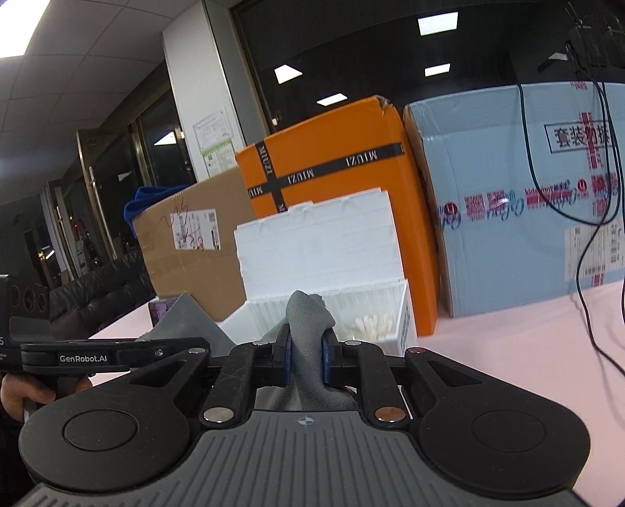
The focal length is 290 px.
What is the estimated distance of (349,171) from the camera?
30.5 centimetres

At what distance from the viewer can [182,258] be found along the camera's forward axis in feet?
1.887

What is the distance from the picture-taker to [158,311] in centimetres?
64.0

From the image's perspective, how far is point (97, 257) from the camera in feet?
11.211

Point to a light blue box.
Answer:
(527, 195)

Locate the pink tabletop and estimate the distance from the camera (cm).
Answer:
(508, 351), 24.8 cm

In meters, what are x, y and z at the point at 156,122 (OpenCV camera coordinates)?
(-1.593, -1.504, 2.617)

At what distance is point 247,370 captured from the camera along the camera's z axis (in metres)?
0.078

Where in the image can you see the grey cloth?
(309, 324)

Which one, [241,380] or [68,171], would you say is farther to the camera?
[68,171]

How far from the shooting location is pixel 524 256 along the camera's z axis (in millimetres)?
289

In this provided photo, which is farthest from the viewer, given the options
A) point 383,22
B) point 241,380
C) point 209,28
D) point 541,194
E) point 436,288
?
point 383,22

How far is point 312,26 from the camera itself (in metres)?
2.360

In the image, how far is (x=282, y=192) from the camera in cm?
35.5

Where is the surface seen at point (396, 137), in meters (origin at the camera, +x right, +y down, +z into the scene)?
(0.099, -0.131, 0.280)

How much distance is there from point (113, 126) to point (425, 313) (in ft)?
11.977

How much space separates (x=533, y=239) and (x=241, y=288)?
484mm

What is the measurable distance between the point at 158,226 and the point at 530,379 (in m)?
0.678

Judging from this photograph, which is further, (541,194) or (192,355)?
(541,194)

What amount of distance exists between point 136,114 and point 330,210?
3.238 m
